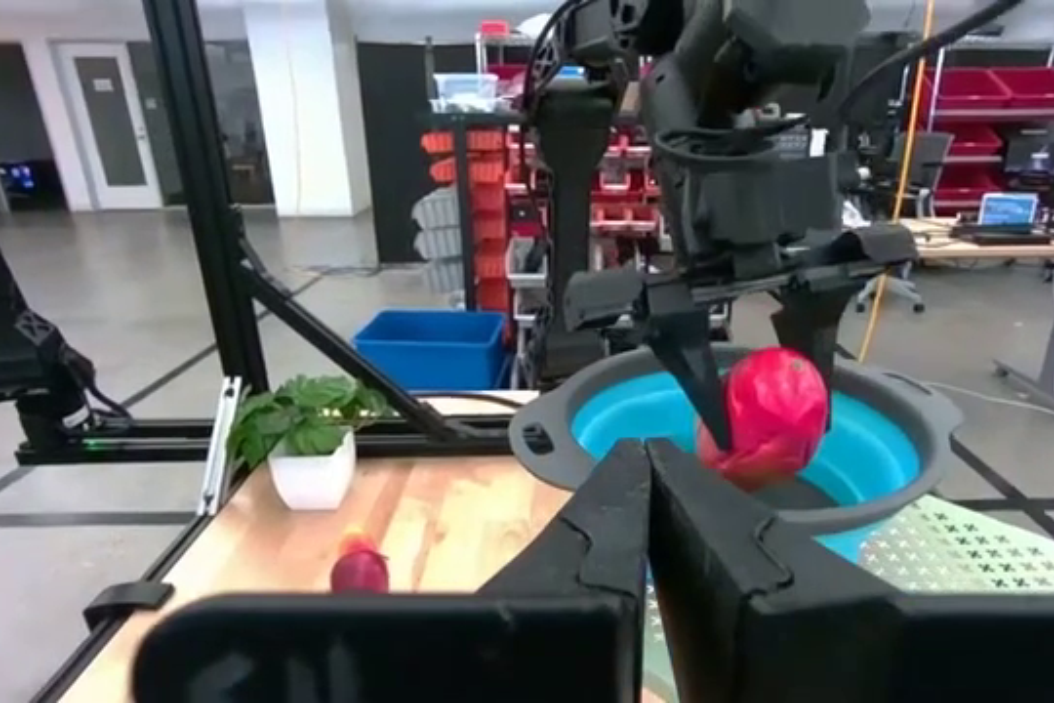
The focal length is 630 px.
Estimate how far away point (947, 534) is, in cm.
36.6
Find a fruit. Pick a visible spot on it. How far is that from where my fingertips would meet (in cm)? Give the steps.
Where the fingertips would meet: at (639, 461), depth ~ 10.9 cm
Fruit: at (773, 381), depth ~ 30.4 cm
Ahead = object depth - fingertip depth = 30.4 - 10.9 = 19.5 cm
Right of the fingertips ~ 8.3 cm
Down from the fingertips ~ -0.5 cm
Straight-line distance = sqrt(ahead**2 + right**2 + down**2) = sqrt(19.5**2 + 8.3**2 + (-0.5)**2) = 21.2 cm
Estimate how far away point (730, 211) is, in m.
0.29
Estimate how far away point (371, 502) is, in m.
0.66
